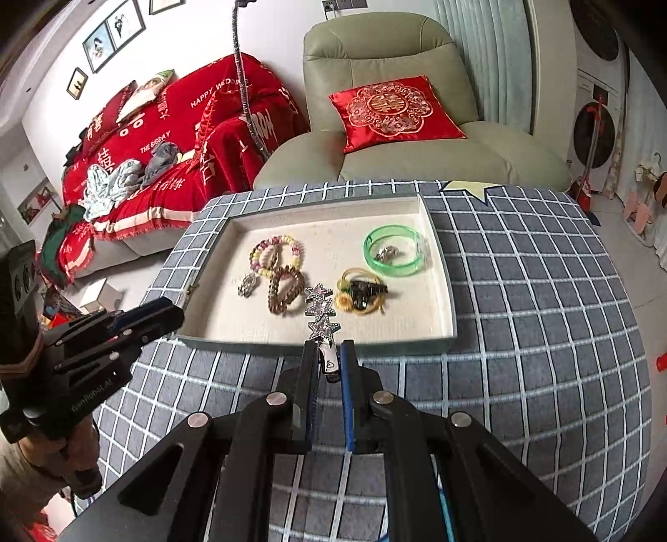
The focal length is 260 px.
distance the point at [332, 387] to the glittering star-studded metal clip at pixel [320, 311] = 110mm
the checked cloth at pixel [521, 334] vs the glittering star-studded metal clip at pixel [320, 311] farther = The checked cloth
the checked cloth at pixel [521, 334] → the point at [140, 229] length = 1462mm
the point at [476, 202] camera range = 334mm
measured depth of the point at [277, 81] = 1122mm
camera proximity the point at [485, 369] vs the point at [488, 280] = The point at [485, 369]
